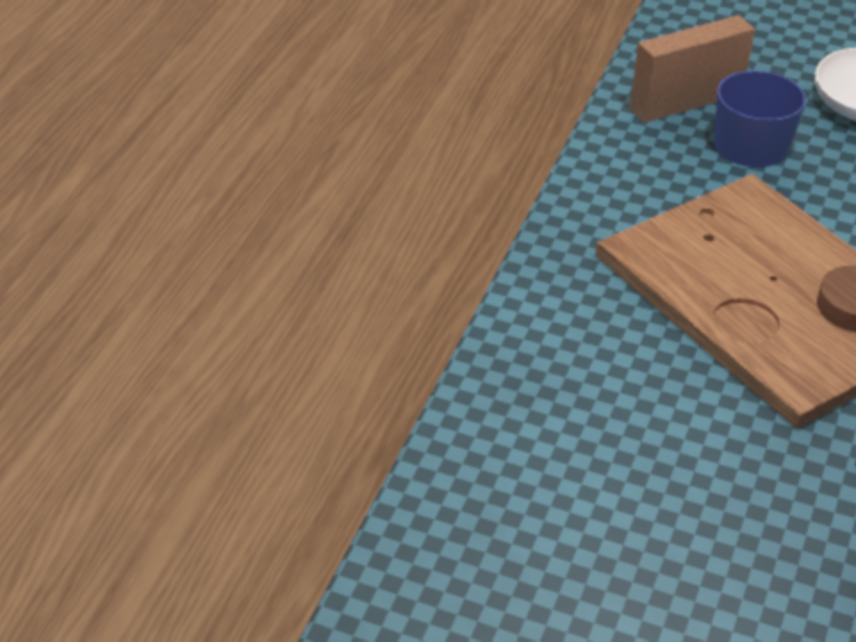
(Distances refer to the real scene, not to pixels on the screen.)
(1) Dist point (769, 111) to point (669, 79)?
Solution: approximately 8 cm
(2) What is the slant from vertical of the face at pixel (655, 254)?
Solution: approximately 90°
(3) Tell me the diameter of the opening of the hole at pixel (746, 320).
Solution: approximately 4 cm
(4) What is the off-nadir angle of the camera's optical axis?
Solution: approximately 47°
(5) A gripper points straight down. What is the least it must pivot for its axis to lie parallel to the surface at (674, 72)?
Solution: approximately 0°
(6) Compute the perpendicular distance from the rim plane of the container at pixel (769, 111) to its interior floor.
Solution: approximately 4 cm
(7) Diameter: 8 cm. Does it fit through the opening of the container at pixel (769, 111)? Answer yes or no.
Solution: no
